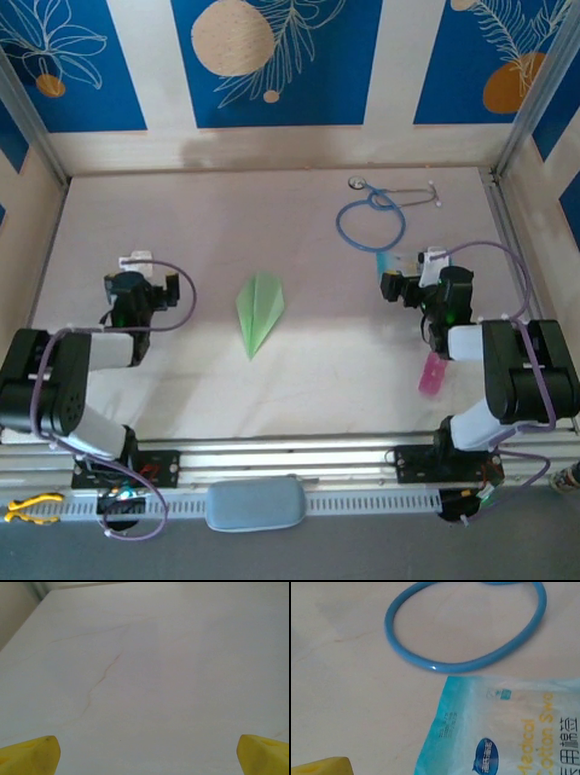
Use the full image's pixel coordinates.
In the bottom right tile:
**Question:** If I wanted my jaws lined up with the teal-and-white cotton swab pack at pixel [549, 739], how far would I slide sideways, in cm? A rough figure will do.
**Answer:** Right 4 centimeters

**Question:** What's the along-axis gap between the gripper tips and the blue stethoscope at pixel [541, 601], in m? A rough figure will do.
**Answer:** About 0.18 meters

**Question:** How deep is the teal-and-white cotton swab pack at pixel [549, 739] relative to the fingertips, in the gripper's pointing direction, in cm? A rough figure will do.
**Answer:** About 5 centimeters

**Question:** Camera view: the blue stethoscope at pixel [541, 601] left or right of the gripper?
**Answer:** Right

